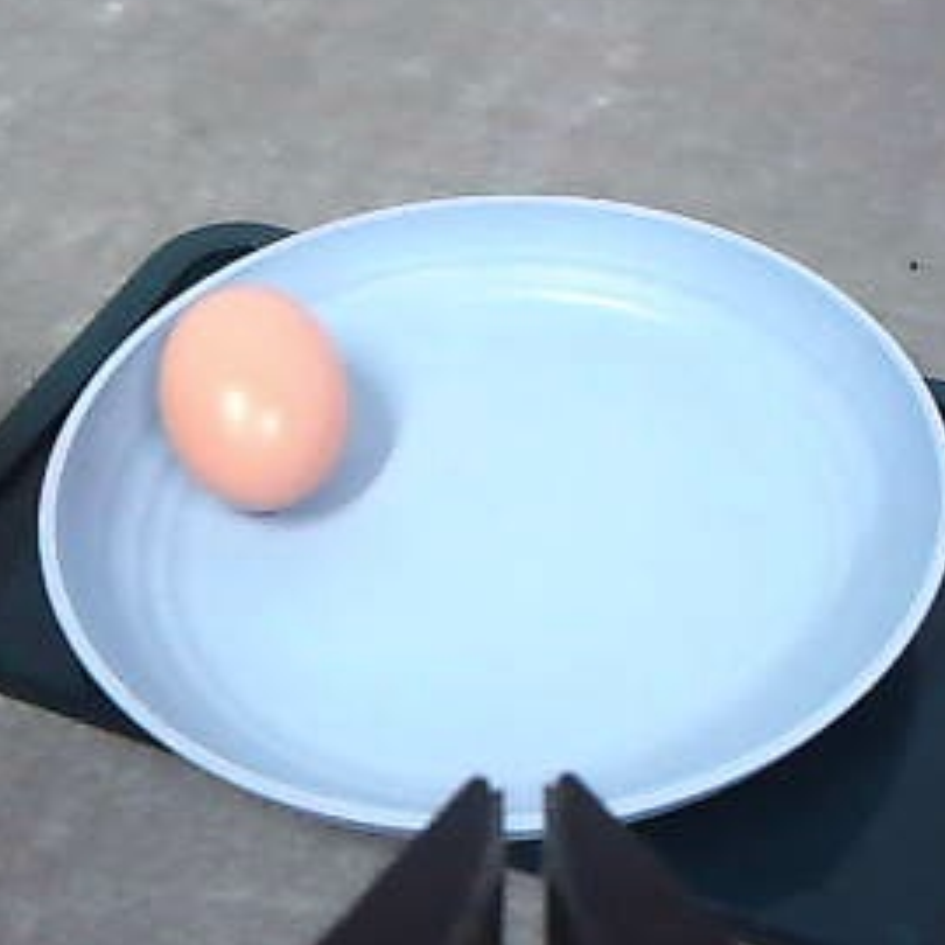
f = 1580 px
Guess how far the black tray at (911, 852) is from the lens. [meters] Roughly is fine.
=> 0.31 meters
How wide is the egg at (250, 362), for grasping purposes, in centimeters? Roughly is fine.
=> 4 centimeters
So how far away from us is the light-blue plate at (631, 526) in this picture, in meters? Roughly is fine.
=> 0.37 meters
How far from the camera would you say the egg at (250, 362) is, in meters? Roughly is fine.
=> 0.35 meters
